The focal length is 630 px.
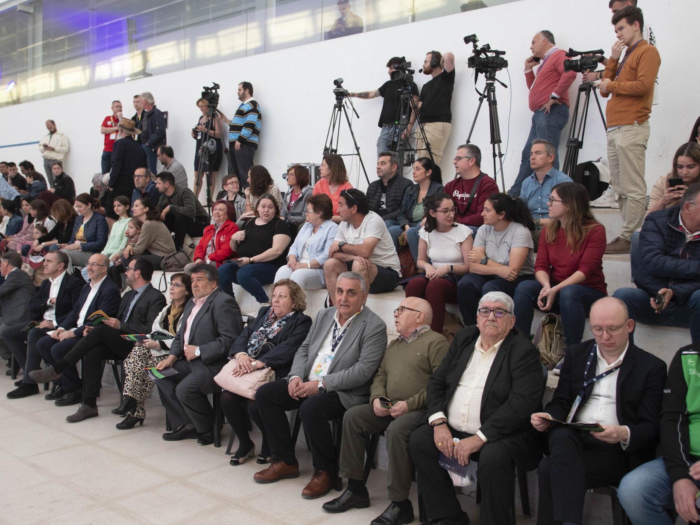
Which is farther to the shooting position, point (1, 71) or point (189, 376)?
point (1, 71)

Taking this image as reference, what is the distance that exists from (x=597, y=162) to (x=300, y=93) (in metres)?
3.86

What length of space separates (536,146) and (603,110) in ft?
5.37

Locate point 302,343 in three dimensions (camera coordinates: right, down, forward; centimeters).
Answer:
(-28, 47, 366)

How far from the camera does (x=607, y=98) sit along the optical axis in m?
5.51

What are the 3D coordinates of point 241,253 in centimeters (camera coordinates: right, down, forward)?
(-90, -7, 524)

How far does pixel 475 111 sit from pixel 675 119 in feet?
5.70

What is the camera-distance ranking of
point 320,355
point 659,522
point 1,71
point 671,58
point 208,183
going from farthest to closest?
point 1,71 > point 208,183 > point 671,58 > point 320,355 > point 659,522

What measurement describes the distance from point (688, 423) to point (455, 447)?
872mm

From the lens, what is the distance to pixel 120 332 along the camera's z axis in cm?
460

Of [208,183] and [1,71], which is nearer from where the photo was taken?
[208,183]

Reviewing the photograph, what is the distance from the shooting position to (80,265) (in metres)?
6.56

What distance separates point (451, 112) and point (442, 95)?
0.19 m

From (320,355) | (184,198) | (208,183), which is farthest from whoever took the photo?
(208,183)

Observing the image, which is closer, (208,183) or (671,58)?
(671,58)

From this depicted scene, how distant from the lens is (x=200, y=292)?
4.22 metres

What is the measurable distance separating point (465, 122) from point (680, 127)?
1.92 m

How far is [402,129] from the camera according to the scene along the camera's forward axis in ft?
19.7

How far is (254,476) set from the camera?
11.0 ft

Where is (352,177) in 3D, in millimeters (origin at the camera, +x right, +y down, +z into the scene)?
(21, -960, 7141)

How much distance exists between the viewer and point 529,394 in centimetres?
267

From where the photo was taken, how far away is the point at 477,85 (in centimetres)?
616

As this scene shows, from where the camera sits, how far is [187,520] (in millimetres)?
2866
